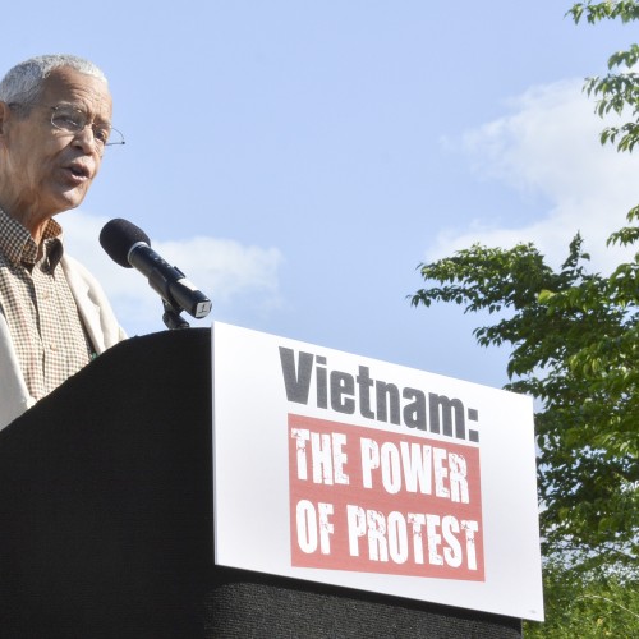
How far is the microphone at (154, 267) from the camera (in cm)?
483.6
